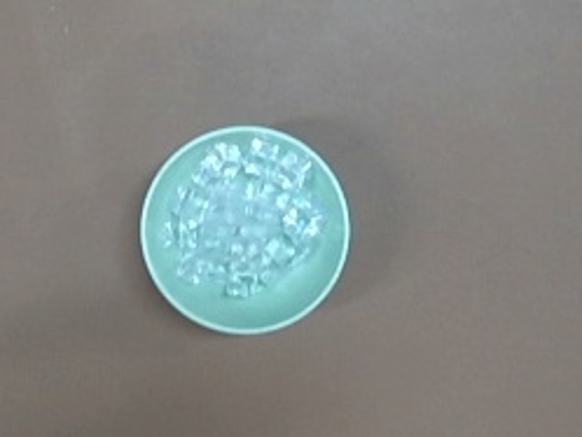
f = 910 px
**Question:** I'm curious how wide the bowl is. Measure in m. No need to be exact.
**Answer:** 0.14

**Question:** Please report the distance between the lens and the bowl. Measure in m. No need to be exact.
**Answer:** 0.60

